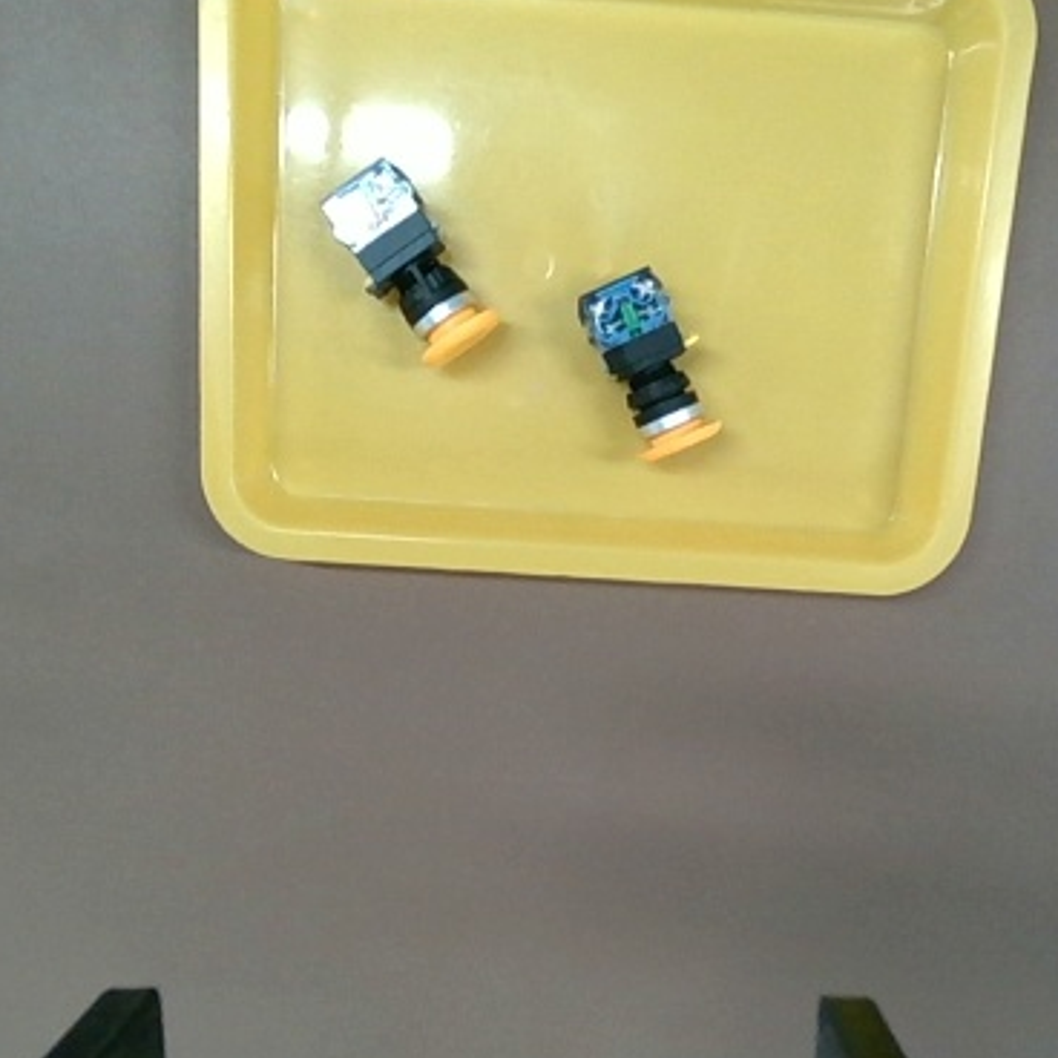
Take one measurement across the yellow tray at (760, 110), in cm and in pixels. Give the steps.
Actual size ~ 33.6 cm
Edge pixels: (202, 224), (1000, 268)
Size in pixels = sqrt((1000 - 202)**2 + (268 - 224)**2) = 799 px
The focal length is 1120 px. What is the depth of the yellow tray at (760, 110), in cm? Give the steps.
Distance from the camera = focal length * actual size / size in pixels = 1120 * 33.6 / 799 = 47.1 cm
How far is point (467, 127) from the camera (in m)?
0.474
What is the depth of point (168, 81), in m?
0.467
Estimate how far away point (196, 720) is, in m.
0.524
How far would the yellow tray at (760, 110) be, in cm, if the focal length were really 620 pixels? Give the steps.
Distance from the camera = focal length * actual size / size in pixels = 620 * 33.6 / 799 = 26.1 cm
